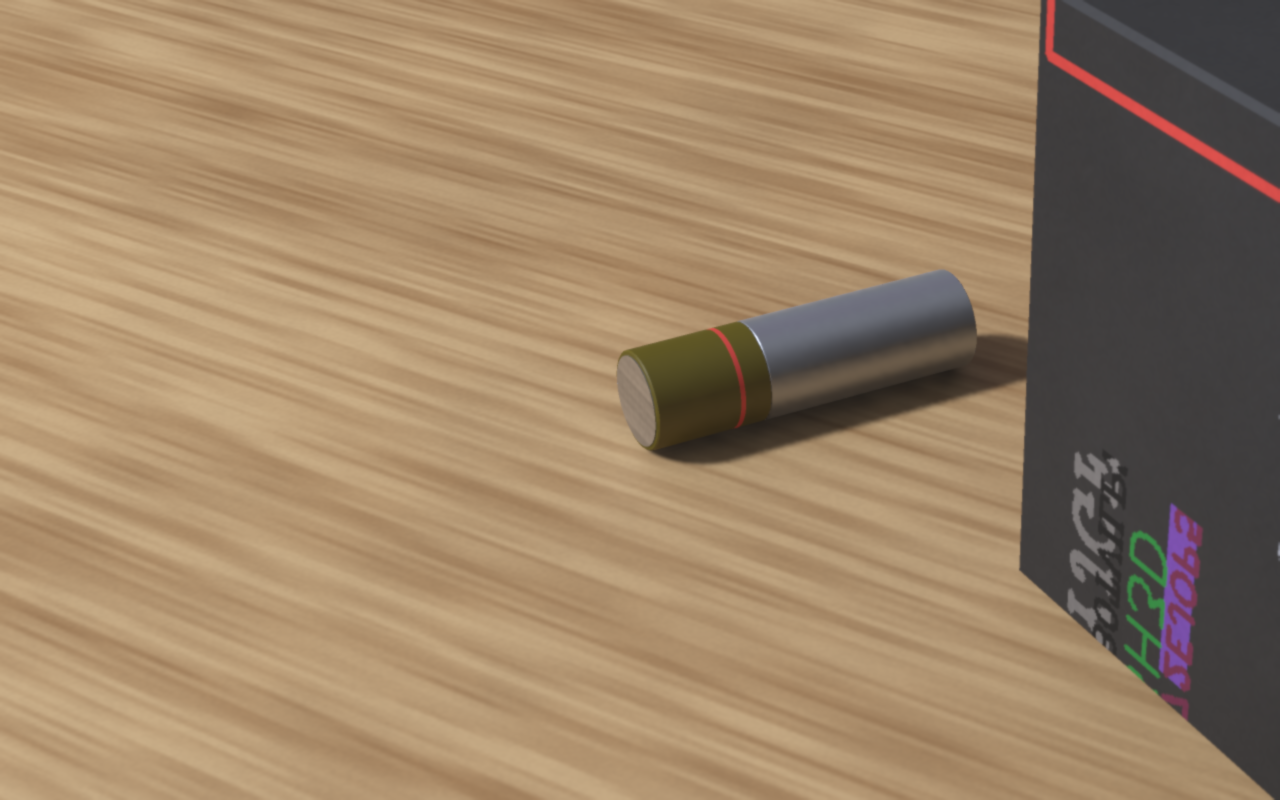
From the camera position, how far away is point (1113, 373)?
30.4 cm

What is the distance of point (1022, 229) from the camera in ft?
1.378

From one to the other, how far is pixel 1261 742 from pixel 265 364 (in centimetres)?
16.3

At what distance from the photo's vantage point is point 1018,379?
0.380 meters

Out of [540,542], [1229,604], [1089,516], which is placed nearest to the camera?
[1229,604]

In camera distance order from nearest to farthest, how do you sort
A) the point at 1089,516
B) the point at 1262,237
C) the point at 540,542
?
the point at 1262,237
the point at 1089,516
the point at 540,542

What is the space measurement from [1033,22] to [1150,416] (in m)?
0.205

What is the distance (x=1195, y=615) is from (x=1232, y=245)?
0.157 ft

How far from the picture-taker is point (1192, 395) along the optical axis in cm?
29.0

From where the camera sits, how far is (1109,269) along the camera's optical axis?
11.78 inches

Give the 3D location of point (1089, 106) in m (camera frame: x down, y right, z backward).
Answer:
(-0.032, 0.050, -0.294)

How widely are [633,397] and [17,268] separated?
115mm

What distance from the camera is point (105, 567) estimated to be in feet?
1.141

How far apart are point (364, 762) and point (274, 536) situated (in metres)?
0.051

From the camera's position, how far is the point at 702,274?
0.411m

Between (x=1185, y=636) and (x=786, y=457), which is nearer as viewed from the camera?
(x=1185, y=636)

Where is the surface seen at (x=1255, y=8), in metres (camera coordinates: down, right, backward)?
(-0.042, 0.067, -0.288)

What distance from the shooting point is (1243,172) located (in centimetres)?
27.1

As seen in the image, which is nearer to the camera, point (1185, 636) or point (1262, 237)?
point (1262, 237)

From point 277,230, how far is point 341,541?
9.4 centimetres

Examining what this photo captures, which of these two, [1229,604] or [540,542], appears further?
[540,542]

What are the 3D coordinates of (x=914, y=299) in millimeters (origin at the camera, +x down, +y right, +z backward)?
(-14, 38, -373)

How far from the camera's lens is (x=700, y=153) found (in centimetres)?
44.9
